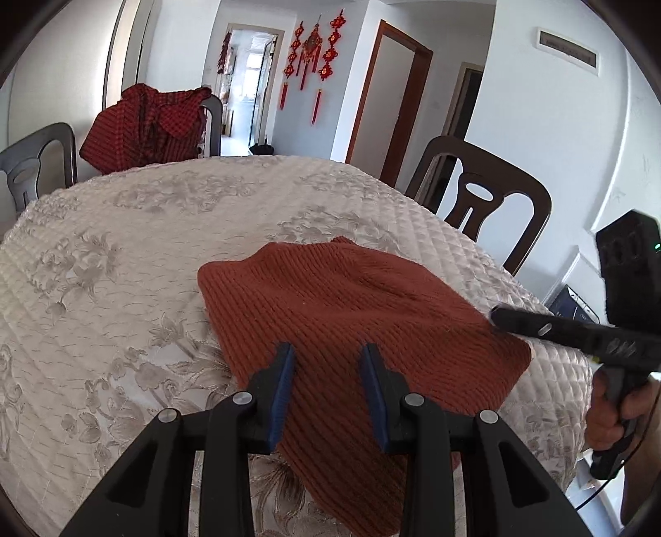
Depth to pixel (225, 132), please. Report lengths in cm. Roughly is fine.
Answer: 328
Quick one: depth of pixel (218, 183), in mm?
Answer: 405
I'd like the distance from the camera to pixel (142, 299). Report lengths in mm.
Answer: 182
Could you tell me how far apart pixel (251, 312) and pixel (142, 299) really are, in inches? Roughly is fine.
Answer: 5
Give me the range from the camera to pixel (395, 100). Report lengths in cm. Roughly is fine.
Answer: 243
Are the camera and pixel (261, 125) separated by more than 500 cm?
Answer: No
